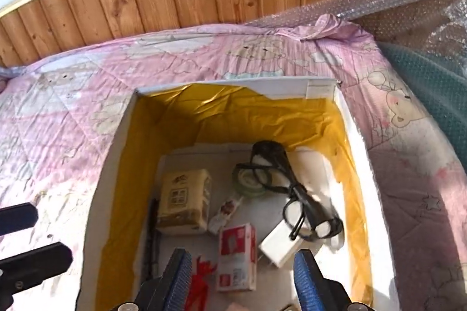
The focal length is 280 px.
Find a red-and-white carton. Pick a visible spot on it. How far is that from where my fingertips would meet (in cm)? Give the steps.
Where the fingertips would meet: at (241, 261), depth ≈ 12.9 cm
Red-and-white carton: at (237, 262), depth ≈ 26.8 cm
Ahead = object depth - fingertip depth = 26.8 - 12.9 = 13.9 cm
Right of the fingertips ≈ -0.3 cm
Down from the fingertips ≈ 4.0 cm
Straight-line distance = √(ahead² + right² + down²) = √(13.9² + (-0.3)² + 4.0²) = 14.5 cm
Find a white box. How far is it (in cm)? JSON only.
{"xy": [361, 174], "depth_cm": 21.8}
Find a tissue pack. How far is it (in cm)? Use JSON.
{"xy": [184, 201], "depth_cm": 30.2}
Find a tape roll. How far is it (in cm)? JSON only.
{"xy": [250, 180], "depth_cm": 33.1}
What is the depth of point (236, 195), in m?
0.33
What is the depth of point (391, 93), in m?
0.39
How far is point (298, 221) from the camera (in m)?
0.28
